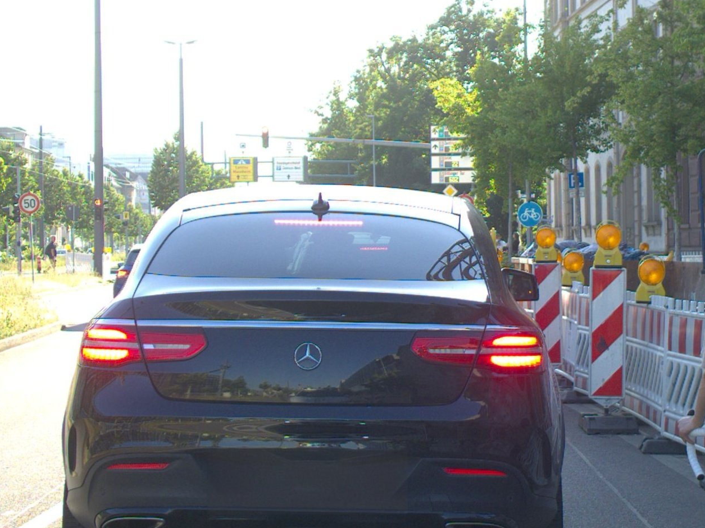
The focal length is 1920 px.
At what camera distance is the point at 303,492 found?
6.94m

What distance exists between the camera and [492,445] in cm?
702

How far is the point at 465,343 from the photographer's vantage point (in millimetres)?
7093

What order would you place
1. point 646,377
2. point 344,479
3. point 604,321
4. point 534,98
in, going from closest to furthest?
point 344,479 → point 646,377 → point 604,321 → point 534,98

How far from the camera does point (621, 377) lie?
50.3ft

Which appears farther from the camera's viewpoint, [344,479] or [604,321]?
[604,321]

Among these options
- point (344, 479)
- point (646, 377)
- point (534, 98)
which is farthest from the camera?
point (534, 98)

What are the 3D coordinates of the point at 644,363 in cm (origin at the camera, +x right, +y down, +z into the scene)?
(235, 80, 1548)

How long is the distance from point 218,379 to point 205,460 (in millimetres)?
297

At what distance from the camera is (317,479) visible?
6.96 metres

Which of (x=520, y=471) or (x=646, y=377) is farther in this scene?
(x=646, y=377)

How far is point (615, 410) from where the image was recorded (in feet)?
56.7

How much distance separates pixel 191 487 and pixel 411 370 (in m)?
0.90

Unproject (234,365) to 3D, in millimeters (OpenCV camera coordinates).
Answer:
(-431, 369, 7050)

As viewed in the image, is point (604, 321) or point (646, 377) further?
point (604, 321)

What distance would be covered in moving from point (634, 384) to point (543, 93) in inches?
1123

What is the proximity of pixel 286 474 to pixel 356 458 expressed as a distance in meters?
0.32

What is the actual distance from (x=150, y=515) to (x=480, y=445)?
1.23 meters

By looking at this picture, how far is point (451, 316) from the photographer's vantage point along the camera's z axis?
7075 mm

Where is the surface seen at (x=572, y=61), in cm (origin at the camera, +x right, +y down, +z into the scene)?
(488, -447, 4257)

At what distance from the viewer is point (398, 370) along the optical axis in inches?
274

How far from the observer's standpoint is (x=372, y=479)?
6.95 meters

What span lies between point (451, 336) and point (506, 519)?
0.69 meters
